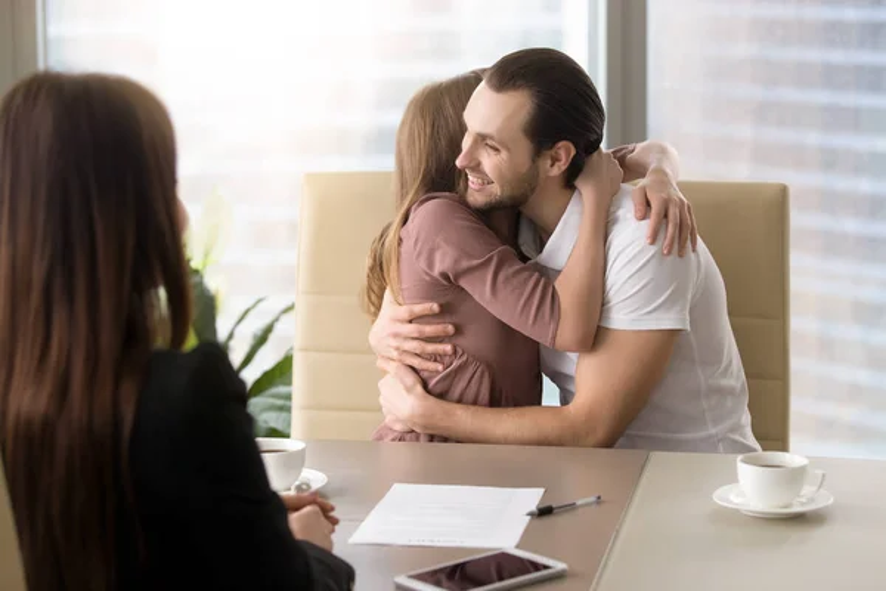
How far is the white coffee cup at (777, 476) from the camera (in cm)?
323.0
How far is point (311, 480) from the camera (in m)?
3.47
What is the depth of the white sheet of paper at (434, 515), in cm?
327.3
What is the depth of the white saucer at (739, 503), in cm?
325.5
